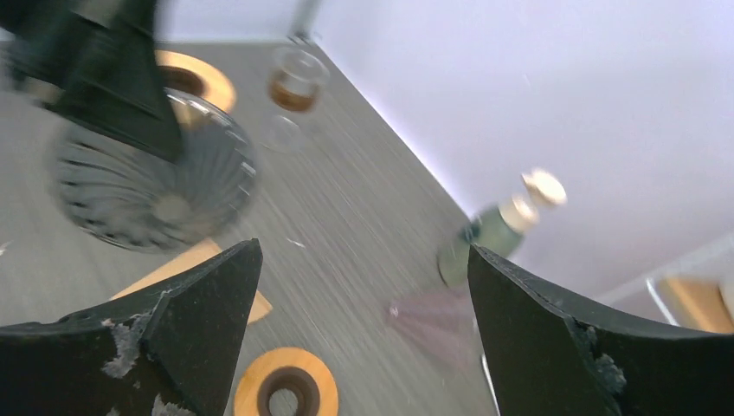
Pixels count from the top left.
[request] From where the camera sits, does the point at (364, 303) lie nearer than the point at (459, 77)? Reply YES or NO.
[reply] YES
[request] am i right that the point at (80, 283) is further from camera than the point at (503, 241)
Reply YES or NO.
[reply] NO
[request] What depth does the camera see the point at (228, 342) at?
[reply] around 0.118m
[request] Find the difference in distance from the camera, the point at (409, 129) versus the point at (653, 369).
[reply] around 0.699m
